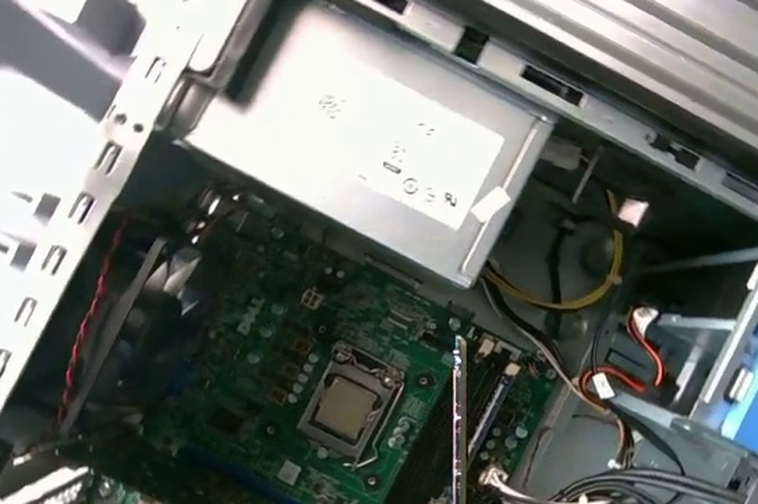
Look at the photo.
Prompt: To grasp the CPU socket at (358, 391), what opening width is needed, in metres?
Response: 0.050 metres, roughly.

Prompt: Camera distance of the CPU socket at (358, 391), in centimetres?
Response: 36.2 centimetres.

